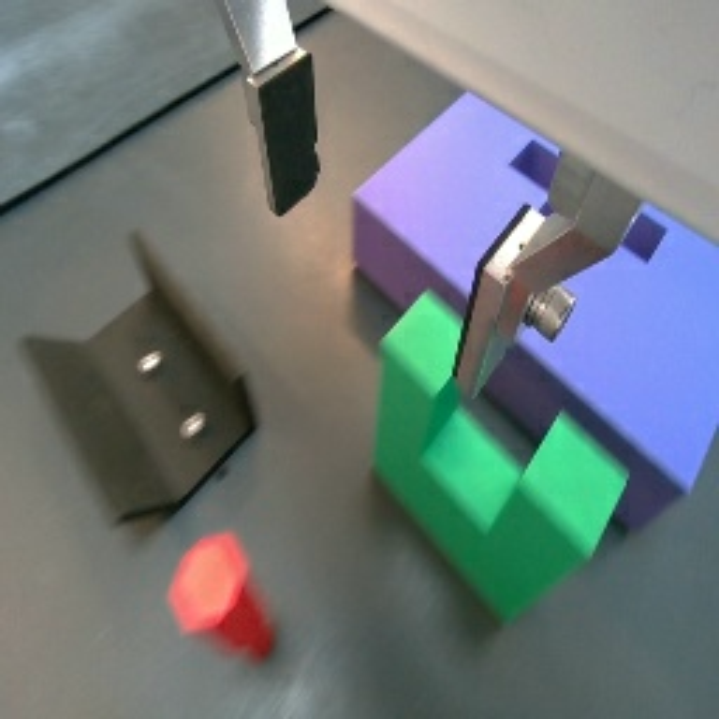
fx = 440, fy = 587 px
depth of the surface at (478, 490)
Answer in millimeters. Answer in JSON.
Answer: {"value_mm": 210}
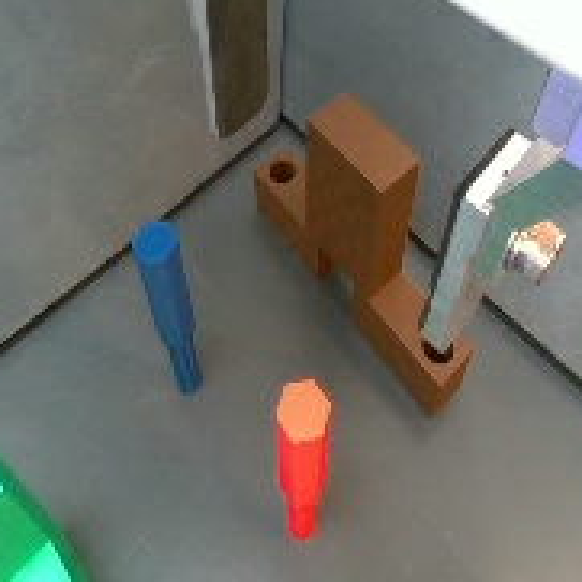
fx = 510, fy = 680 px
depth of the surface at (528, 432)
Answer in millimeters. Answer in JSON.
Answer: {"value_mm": 303}
